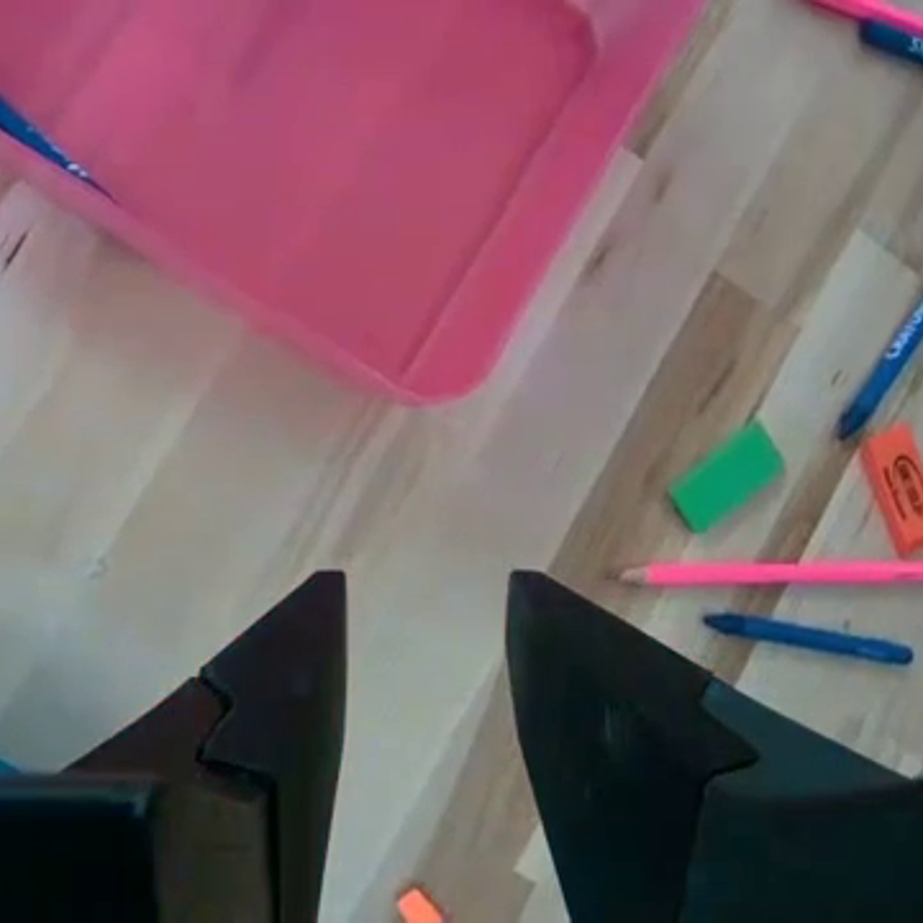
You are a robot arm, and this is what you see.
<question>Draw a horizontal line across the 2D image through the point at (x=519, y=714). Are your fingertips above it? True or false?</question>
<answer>True.</answer>
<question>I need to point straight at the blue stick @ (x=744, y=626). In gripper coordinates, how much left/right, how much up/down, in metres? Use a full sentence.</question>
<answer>Move the gripper 0.130 metres to the right and 0.104 metres down.</answer>
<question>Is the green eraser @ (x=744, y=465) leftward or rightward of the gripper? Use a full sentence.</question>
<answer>To line up with the green eraser @ (x=744, y=465), the gripper must shift right.</answer>
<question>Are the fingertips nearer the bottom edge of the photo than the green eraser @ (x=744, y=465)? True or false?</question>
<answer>True.</answer>
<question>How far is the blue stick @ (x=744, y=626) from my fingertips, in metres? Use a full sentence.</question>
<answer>Measured at the fingertips, my distance to the blue stick @ (x=744, y=626) is 0.240 metres.</answer>
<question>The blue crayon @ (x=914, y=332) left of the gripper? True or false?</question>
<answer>False</answer>
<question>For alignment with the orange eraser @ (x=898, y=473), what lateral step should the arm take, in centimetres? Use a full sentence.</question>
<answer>Compared with the fingertips, the orange eraser @ (x=898, y=473) sits off to the side by 19.5 centimetres to the right.</answer>
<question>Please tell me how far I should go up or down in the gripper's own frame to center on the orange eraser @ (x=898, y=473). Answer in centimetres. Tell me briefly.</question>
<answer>You'd move 5.4 centimetres down.</answer>
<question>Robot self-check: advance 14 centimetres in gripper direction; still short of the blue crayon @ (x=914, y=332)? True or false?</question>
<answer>True</answer>
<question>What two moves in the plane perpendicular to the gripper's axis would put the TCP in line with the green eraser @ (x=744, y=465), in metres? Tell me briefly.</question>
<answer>Move 0.132 metres to the right and 0.049 metres down.</answer>
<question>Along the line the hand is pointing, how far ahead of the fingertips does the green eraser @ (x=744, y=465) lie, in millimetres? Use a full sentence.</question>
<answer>The axial distance from the jaws to the green eraser @ (x=744, y=465) is 196 millimetres.</answer>
